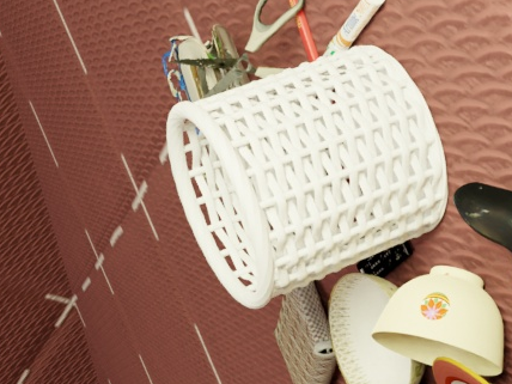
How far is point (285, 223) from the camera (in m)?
1.166
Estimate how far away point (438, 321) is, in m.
0.924
